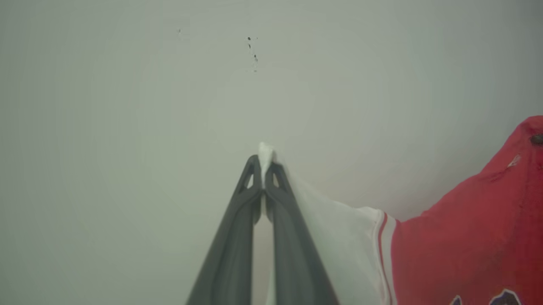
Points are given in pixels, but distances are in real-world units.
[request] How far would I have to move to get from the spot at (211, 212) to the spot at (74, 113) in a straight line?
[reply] around 30.5 centimeters
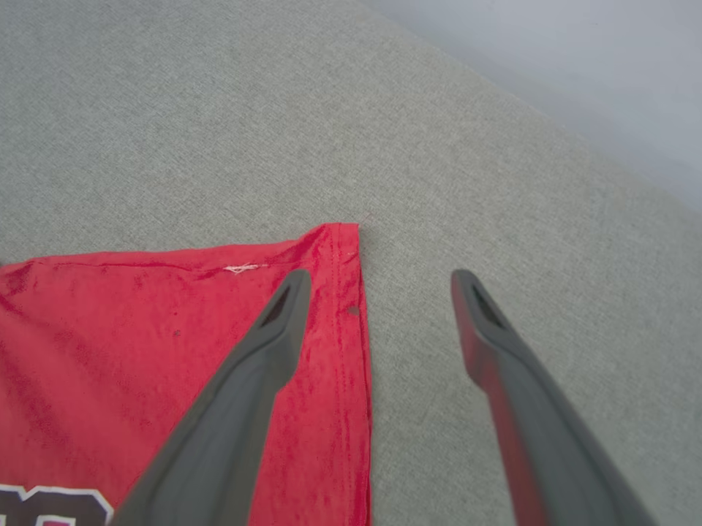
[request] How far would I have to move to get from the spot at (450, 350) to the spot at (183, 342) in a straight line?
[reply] around 16.6 centimeters
